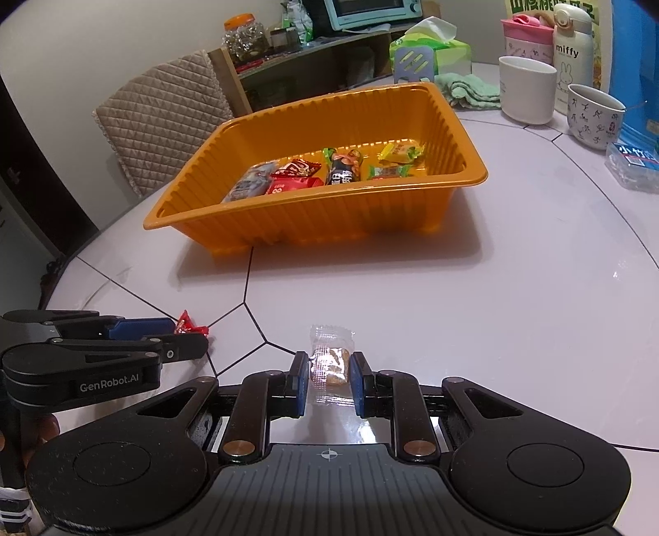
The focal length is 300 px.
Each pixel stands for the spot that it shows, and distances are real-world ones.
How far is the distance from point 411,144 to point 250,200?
0.19 m

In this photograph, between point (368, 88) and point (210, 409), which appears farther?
point (368, 88)

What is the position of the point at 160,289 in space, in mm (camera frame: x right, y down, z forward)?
(-172, 5, 283)

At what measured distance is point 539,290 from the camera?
0.596 ft

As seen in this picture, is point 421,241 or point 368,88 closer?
point 421,241

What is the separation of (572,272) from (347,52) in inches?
50.67

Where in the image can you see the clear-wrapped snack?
[330, 359]

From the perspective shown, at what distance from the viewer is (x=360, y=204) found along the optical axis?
0.686ft

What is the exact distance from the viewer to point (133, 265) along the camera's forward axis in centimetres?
32.7

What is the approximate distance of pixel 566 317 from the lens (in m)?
0.16

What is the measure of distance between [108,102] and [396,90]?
0.96 m

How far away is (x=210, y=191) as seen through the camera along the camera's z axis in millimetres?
311

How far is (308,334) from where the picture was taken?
210 millimetres

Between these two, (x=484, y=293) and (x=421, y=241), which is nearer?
(x=484, y=293)

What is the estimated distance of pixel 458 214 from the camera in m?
0.24

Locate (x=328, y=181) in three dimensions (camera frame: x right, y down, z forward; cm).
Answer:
(0.0, -9.6, 27.5)

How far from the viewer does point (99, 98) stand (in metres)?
0.77

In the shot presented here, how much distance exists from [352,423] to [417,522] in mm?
134
